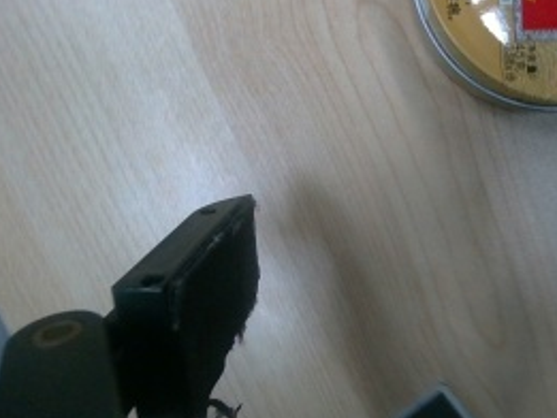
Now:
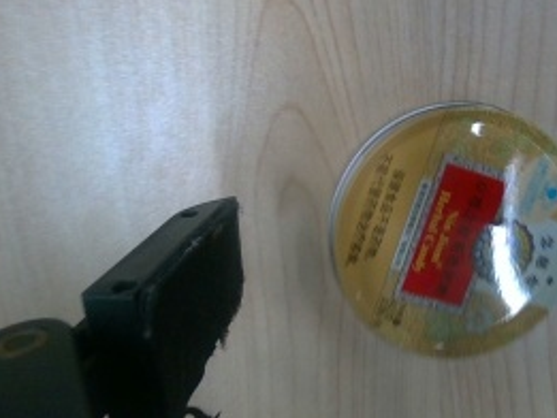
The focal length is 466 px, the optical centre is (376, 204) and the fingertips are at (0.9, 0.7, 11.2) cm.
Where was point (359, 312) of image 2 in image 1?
[484, 73]
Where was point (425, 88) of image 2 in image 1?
out of view
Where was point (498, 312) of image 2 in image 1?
out of view
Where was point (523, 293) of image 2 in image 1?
out of view
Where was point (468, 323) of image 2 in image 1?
out of view
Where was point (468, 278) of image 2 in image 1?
out of view
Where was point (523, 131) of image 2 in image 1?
out of view
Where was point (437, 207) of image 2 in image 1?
out of view
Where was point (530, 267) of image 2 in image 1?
out of view
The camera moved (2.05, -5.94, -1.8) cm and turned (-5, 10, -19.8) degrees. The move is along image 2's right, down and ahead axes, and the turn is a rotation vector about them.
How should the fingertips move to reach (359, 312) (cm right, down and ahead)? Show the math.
Match in image 1: (484, 73)
Lens distortion: small
With the camera's turn undone = (484, 73) rotated by (5, -10, 19.8) degrees = (448, 64)
Shift in y = 64 − 312 = -248 px
Pixels from centre = 64 − 204 = -140 px
Depth = (focal length × move down − pixels from centre × move ahead) ÷ shift = (466 × (-5.94) − (-140) × (-1.8)) ÷ (-248) = (-2768.04 − 252) ÷ (-248) = -3020.04 ÷ (-248) = 12.2 cm
Right of the camera = (x − centre x) × depth ÷ focal length = (359 − 376) × 12.2 ÷ 466 = -0.4 cm
Down from the camera = (y − centre y) × depth ÷ focal length = (312 − 204) × 12.2 ÷ 466 = 2.8 cm
Offset = (right, down, depth) − fingertips = (-0.4, 2.8, 12.2) − (0.9, 0.7, 11.2) = (-1.3, 2.1, 1.0) cm
Between the fingers? no
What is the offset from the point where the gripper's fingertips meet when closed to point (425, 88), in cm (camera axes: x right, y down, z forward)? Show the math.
Match in image 1: out of view, so can't triangulate
Depth by eye ≈ 13.6 cm
Right of the camera = (x − centre x) × depth ÷ focal length = (425 − 376) × 13.6 ÷ 466 = 1.4 cm
Down from the camera = (y − centre y) × depth ÷ focal length = (88 − 204) × 13.6 ÷ 466 = -3.4 cm
Offset = (right, down, depth) − fingertips = (1.4, -3.4, 13.6) − (0.9, 0.7, 11.2) = (0.5, -4.1, 2.4) cm
Between the fingers? no
